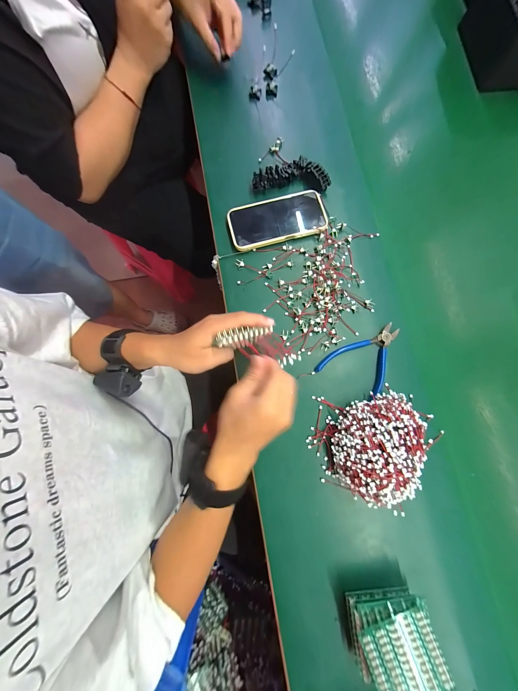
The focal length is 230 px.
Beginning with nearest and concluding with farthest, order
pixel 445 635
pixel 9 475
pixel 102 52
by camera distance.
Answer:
pixel 9 475 < pixel 445 635 < pixel 102 52

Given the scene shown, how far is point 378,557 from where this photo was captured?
0.33 metres

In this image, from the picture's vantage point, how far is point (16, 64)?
0.992ft

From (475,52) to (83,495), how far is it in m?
1.04

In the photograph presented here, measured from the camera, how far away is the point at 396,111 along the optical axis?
81.5cm

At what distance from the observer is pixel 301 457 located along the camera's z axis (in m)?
0.36

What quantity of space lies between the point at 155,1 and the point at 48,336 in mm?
541

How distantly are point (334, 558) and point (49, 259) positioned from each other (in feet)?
2.35

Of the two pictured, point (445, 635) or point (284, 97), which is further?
point (284, 97)

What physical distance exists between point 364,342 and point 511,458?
855 millimetres

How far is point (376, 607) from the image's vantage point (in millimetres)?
290

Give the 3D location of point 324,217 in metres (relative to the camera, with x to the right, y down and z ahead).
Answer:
(0.118, -0.230, 0.406)

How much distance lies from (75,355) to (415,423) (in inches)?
19.61

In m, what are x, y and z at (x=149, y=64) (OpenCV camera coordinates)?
(-0.190, -0.488, 0.393)

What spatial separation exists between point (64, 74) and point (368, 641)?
906 mm

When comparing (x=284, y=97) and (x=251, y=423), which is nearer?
(x=251, y=423)

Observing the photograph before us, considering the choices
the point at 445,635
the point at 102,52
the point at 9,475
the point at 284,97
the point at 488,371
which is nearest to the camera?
the point at 9,475

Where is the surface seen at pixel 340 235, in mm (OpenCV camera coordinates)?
(150, -202, 417)

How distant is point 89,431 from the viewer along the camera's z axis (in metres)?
0.26

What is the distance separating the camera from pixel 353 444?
31.4cm

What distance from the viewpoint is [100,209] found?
1.648ft

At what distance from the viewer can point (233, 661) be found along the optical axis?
55.8 centimetres
